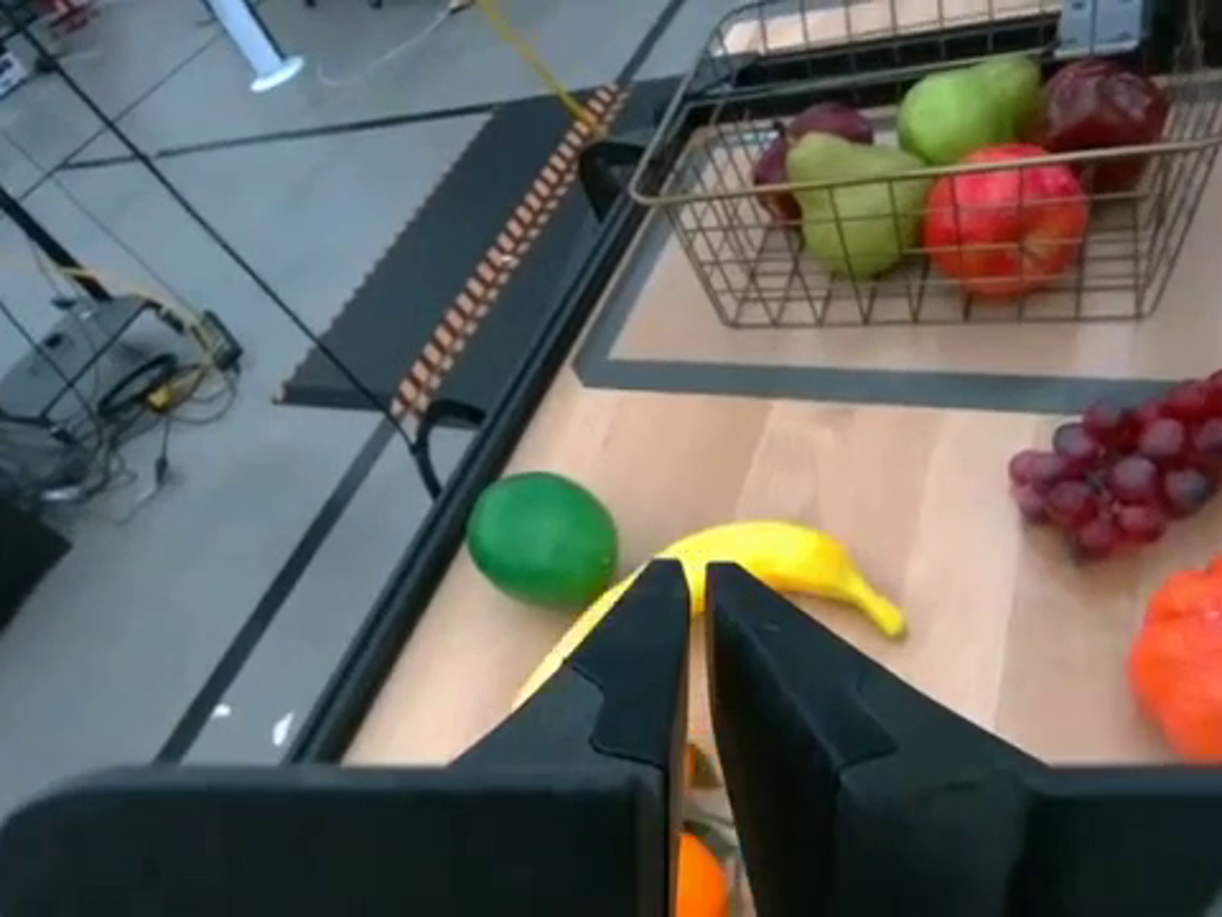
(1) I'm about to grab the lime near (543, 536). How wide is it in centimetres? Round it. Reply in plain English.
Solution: Maybe 8 cm.
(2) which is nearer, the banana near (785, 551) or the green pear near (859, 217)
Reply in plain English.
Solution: That's the banana.
